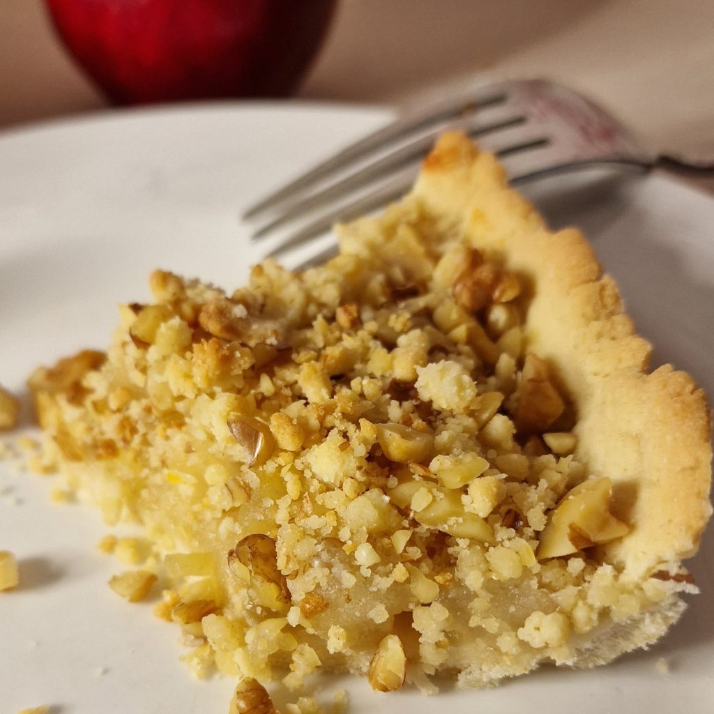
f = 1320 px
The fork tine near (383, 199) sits 9.3in from the camera.
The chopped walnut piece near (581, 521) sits 6.3in from the camera.
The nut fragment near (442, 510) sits 6.4in from the camera.
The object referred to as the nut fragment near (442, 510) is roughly 0.5in long.
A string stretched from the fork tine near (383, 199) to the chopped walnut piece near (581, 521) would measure 3.7in.
